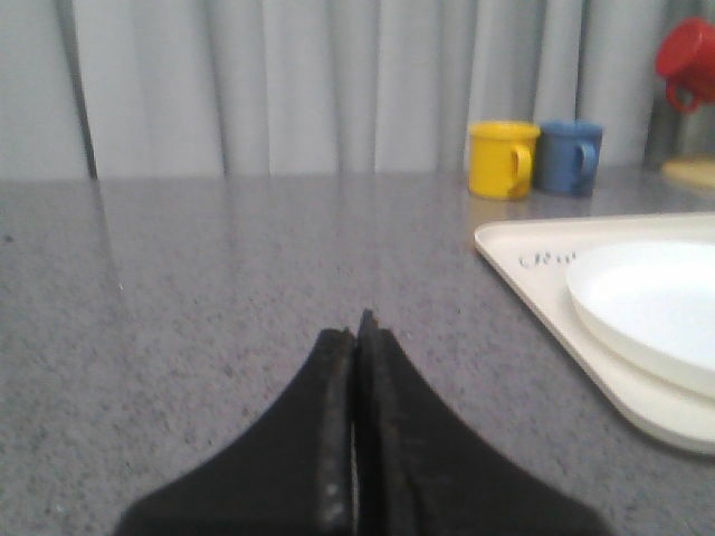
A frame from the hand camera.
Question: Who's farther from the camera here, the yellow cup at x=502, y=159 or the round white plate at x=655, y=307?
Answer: yellow cup

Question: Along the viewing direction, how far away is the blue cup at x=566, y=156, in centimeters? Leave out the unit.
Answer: 59.5

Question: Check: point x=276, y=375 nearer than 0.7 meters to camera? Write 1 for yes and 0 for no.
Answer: 1

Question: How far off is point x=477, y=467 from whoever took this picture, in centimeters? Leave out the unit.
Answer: 6.8

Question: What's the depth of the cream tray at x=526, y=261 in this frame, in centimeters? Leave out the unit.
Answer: 42.5

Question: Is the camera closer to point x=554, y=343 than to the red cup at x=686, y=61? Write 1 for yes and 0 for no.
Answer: 1

